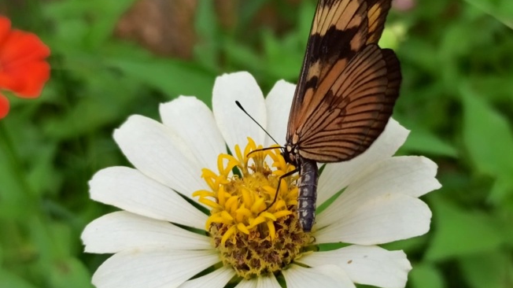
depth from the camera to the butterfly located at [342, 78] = 14.5cm
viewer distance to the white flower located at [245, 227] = 15.1cm
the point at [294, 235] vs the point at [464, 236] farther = the point at [464, 236]
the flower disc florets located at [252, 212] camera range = 15.4cm
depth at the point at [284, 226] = 15.5cm
